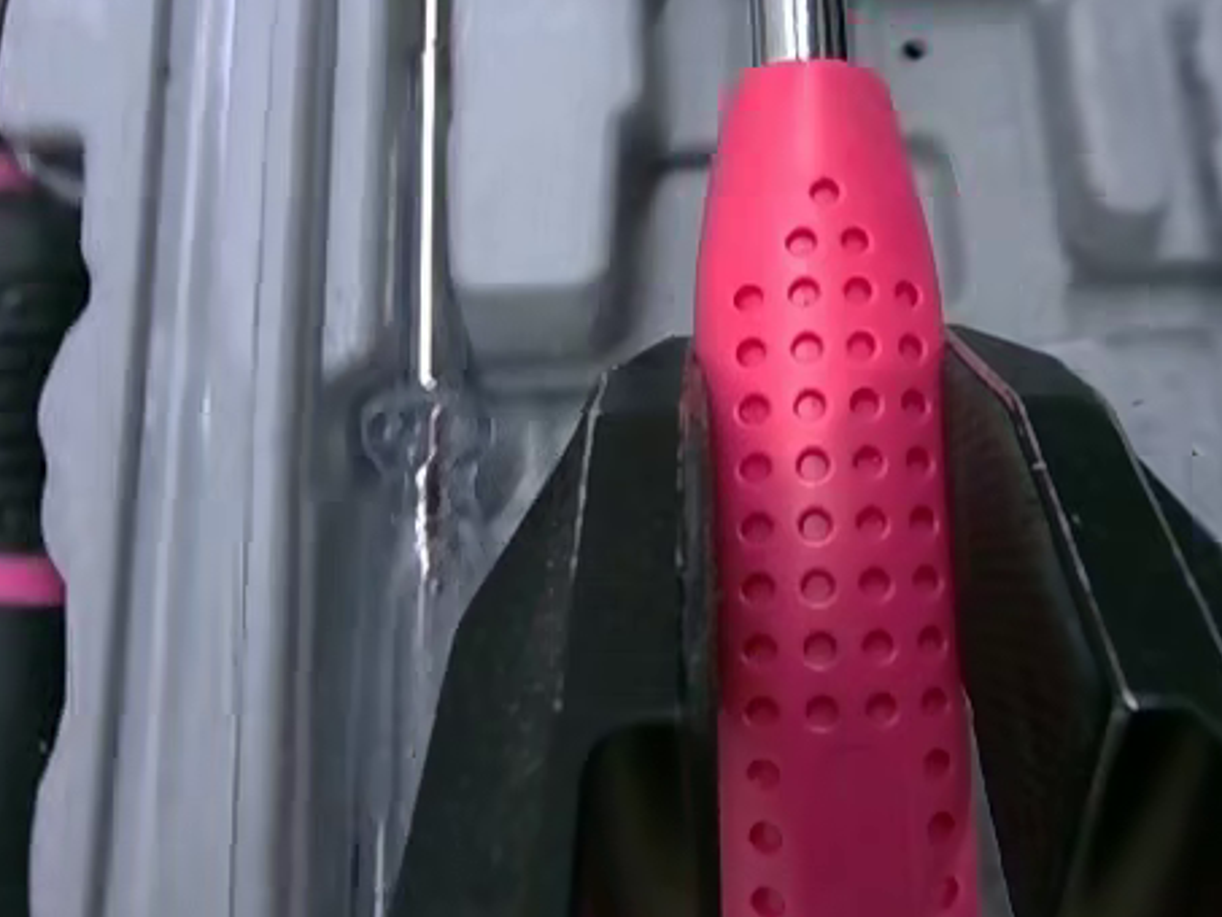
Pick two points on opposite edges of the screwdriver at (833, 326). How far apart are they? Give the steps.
Physical size ≈ 2.2 cm
Opposite edges: (696, 333), (939, 322)
Apparent size = √((939 - 696)² + (333 - 322)²) = 243 px
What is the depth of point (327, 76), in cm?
11.3
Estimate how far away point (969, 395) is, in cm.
8.0
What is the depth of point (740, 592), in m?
0.088
